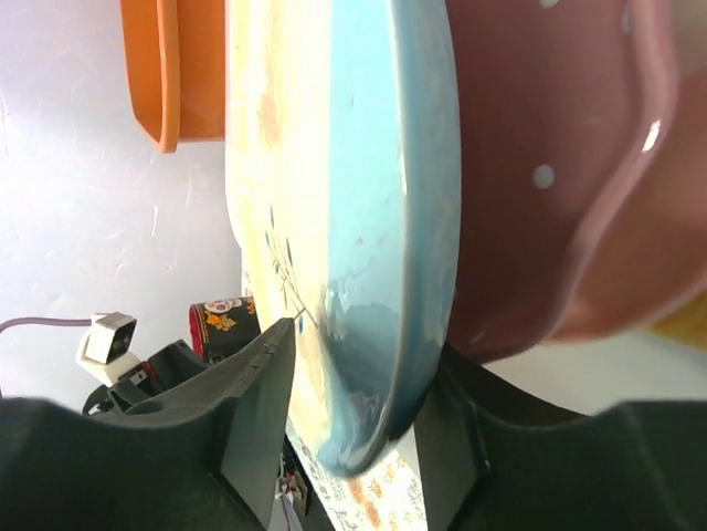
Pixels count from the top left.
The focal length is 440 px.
please estimate depth for the spot at (503, 110)
Tell me briefly.
12.3 cm from the camera.
What distance separates the spot at (503, 110) from the spot at (55, 480)? Tell me briefly.
Approximately 12.7 cm.
I wonder if the spot at (55, 480) is further away from the camera than the spot at (340, 264). Write 1 for yes and 0 for no.
0
Say how far the spot at (201, 194) is from the spot at (213, 304). Tell me briefly.
About 20.9 cm, straight-line.
How far is the spot at (431, 386) from me, looking through this camera? Tell me briefly.
Looks like 10.0 cm.
From the camera, how far is the spot at (201, 194)? Answer in a sentence.
It's roughly 77.0 cm from the lens.
From the camera, how far is the spot at (411, 217)? Tell me briefly.
Close to 8.1 cm.
